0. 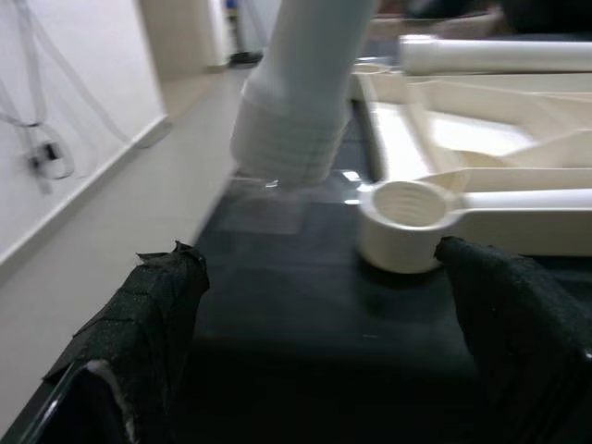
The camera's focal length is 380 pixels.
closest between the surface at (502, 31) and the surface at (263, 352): The surface at (263, 352)
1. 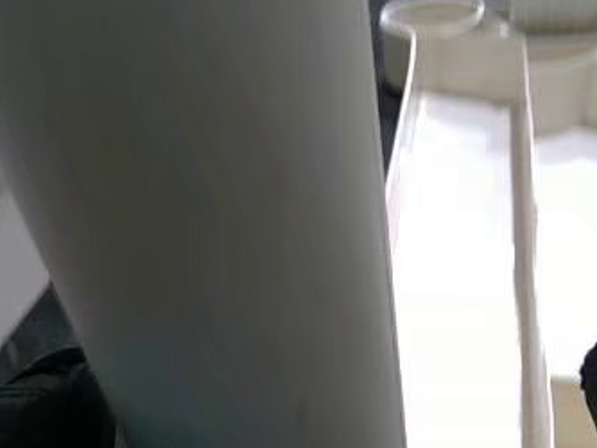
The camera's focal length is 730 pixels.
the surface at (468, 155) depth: 29 centimetres
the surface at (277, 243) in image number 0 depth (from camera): 24 centimetres
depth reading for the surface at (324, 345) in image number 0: 19 centimetres
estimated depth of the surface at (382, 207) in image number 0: 24 centimetres
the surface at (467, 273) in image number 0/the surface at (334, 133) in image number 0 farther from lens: The surface at (334, 133) in image number 0
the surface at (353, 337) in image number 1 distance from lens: 7 centimetres
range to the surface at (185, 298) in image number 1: 6 centimetres
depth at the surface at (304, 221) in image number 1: 7 centimetres
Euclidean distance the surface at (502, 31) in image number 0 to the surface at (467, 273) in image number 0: 103 centimetres
